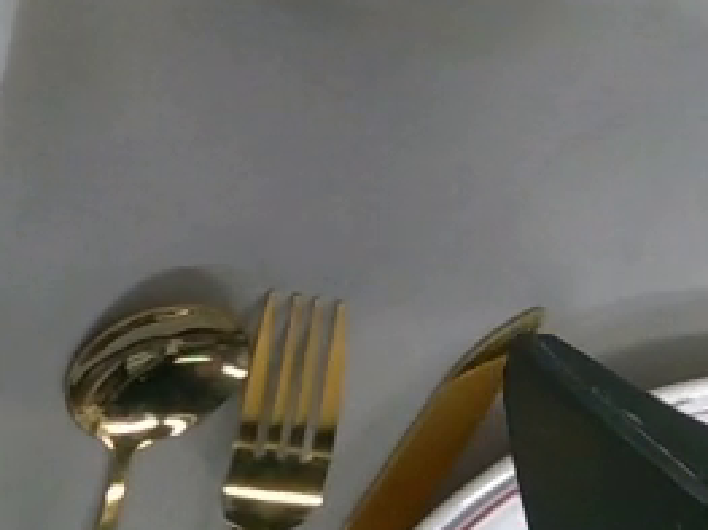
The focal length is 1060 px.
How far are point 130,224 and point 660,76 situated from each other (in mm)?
113

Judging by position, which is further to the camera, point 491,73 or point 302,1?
point 491,73

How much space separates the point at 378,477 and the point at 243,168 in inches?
3.89

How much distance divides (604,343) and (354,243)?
0.255 ft

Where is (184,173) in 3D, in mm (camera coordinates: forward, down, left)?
(207, -18, 34)

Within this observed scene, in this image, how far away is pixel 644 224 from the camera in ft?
0.837

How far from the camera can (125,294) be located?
216mm

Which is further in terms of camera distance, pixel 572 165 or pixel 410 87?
pixel 572 165

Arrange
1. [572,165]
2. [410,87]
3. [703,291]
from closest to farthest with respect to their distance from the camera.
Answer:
[410,87] < [572,165] < [703,291]

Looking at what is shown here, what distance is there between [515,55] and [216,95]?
60mm

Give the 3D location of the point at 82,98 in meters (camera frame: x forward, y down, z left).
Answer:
(0.186, -0.030, 0.049)

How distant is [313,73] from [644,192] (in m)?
0.089

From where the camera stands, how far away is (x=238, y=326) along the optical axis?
0.222 metres

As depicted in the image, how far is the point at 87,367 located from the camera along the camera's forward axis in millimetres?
216

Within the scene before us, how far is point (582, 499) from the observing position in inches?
4.78

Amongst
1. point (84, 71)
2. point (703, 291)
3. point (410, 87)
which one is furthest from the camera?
point (703, 291)

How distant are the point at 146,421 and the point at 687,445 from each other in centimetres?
13.9

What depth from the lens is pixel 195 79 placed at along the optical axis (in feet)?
0.636

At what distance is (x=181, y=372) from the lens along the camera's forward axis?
216mm

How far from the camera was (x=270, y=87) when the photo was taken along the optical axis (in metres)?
0.202

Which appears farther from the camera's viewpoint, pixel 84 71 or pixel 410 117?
pixel 410 117

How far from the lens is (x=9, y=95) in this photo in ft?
0.585

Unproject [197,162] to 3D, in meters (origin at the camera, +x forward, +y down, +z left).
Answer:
(0.207, -0.020, 0.031)
